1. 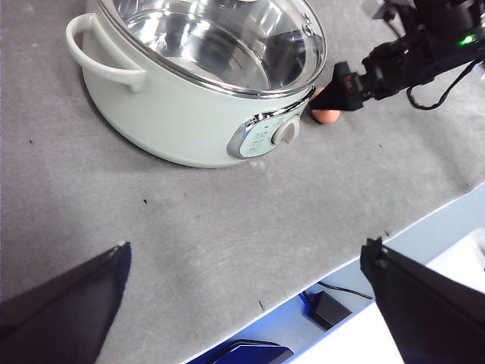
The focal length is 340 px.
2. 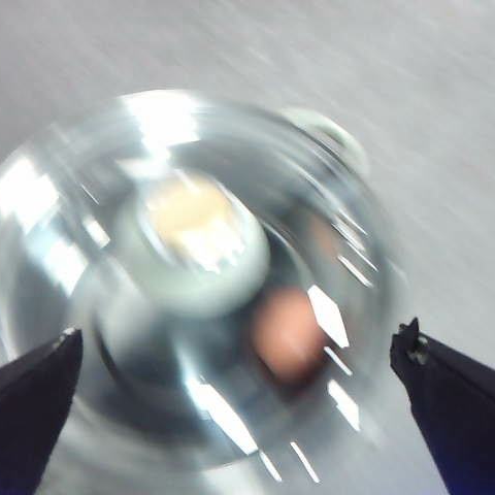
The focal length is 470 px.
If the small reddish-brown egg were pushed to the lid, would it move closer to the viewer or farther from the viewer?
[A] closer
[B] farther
A
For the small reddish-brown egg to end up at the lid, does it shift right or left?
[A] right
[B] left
B
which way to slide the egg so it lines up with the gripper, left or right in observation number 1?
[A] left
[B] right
A
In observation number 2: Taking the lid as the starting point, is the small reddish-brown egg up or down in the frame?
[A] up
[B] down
B
